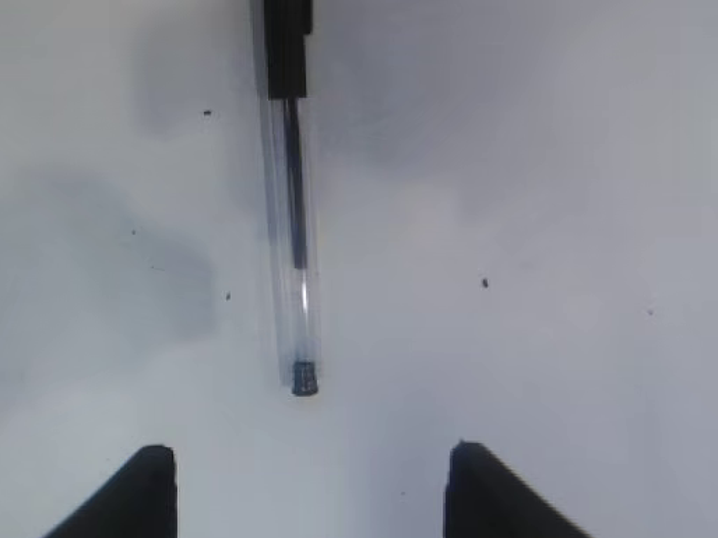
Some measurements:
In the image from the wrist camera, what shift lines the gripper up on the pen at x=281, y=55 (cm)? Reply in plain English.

Move 0.8 cm left and 7.1 cm up to align with the pen.

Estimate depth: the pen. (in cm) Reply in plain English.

The depth is 18.1 cm.

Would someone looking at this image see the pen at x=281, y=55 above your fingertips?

Yes.

